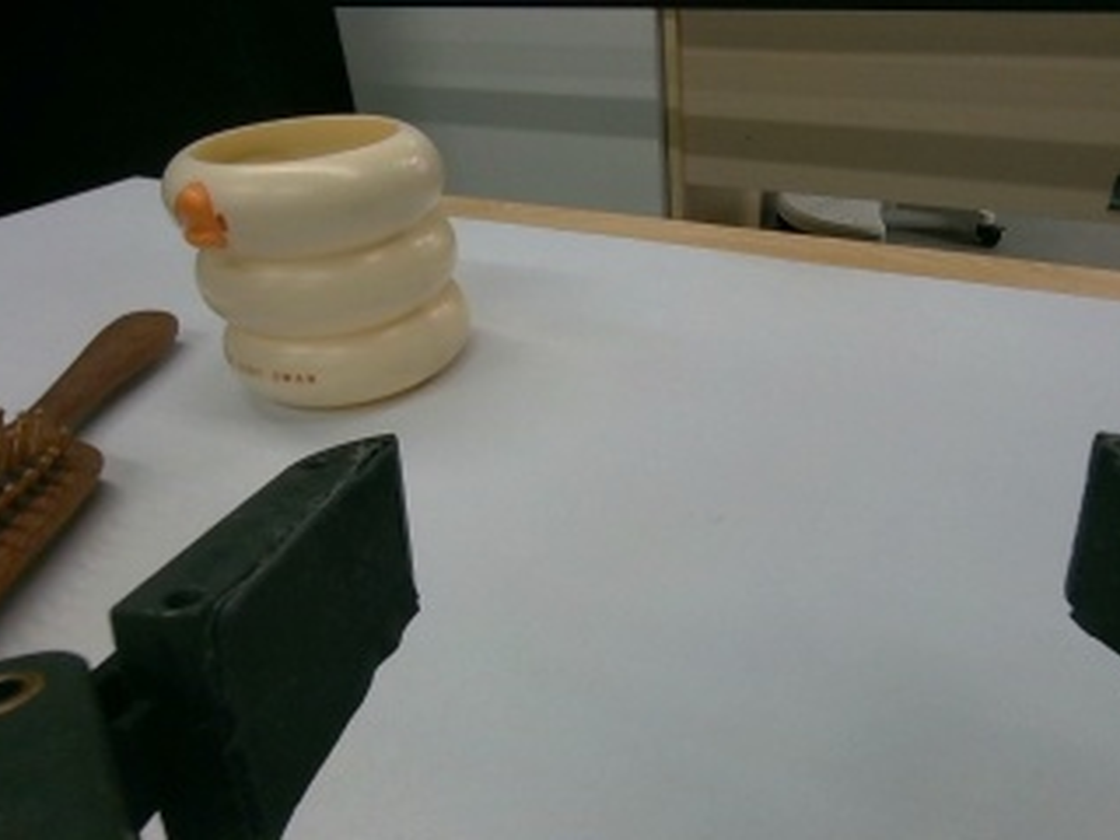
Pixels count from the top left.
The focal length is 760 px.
The image puts the cup at a depth of twenty-eight centimetres.
The span of the cup from edge to edge is ten centimetres.
